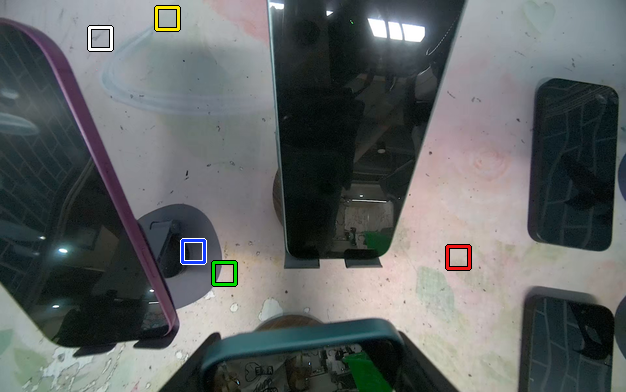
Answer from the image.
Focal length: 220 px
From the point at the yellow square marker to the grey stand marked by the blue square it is 212 mm.
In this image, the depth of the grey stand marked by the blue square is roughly 195 mm.
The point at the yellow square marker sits 214 mm from the camera.
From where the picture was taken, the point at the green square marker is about 194 mm away.
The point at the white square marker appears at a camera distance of 210 mm.
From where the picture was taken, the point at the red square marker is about 201 mm away.
